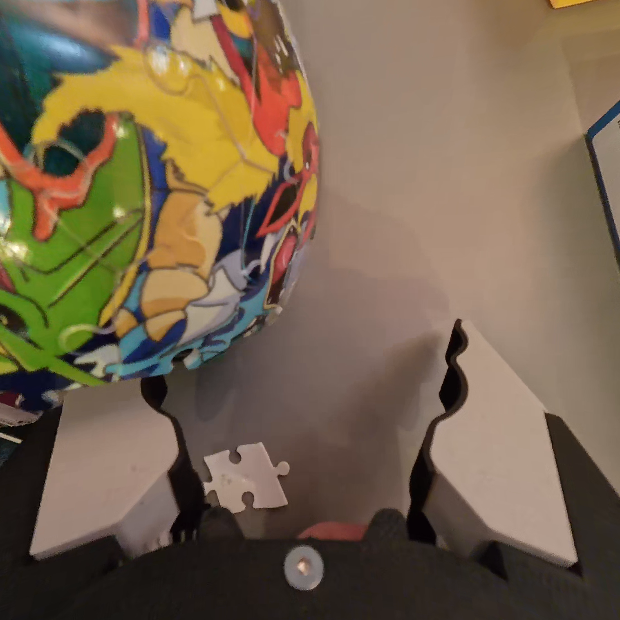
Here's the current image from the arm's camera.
Which one's further back, the surface at (471,101) or the surface at (142,368)? Answer: The surface at (471,101)
Estimate depth: the surface at (405,273). I need it in inches. Answer: 6 in
Compute the depth difference, the surface at (287,493) minus the surface at (193,281). I need it in inches. Answer: 3 in
Work out how far the surface at (230,469) is from the camera's viewpoint. I need it in inches. Answer: 5 in
